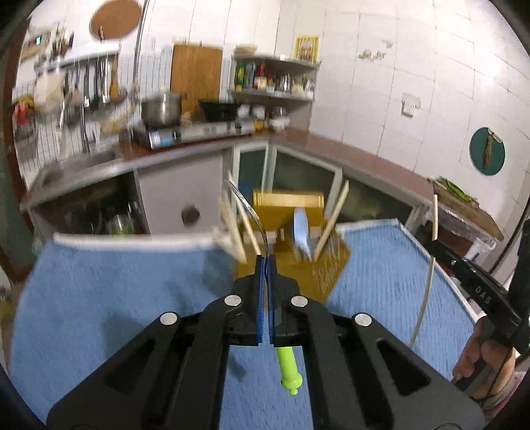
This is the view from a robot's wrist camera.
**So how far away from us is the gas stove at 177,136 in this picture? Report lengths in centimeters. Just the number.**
92

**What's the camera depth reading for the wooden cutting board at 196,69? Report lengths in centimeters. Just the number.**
120

